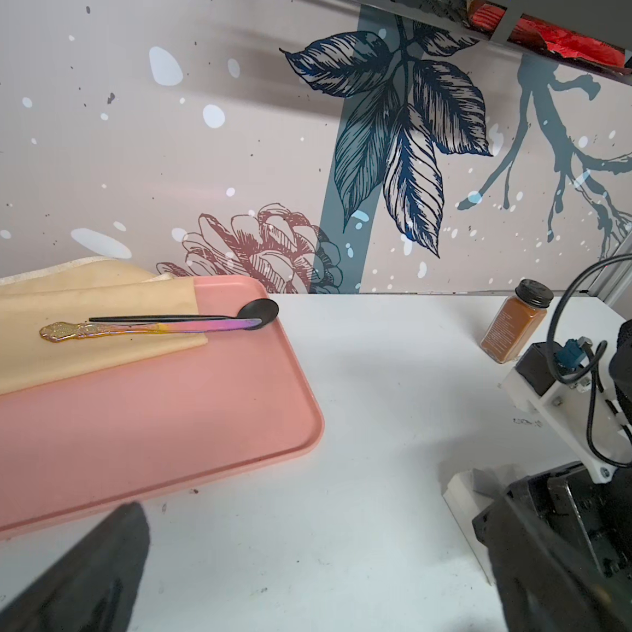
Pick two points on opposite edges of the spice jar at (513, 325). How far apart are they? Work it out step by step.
True size ≈ 11.1 cm
Opposite edges: (492, 357), (541, 284)
Apparent size = √((541 - 492)² + (357 - 284)²) = 88 px
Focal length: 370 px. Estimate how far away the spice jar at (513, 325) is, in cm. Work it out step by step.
Depth = focal length × true size / apparent size = 370 × 11.1 / 88 = 46.7 cm
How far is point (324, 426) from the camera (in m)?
0.373
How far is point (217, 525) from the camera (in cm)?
28.4
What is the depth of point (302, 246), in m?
0.536
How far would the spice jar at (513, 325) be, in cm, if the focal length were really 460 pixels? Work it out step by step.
Depth = focal length × true size / apparent size = 460 × 11.1 / 88 = 58.0 cm
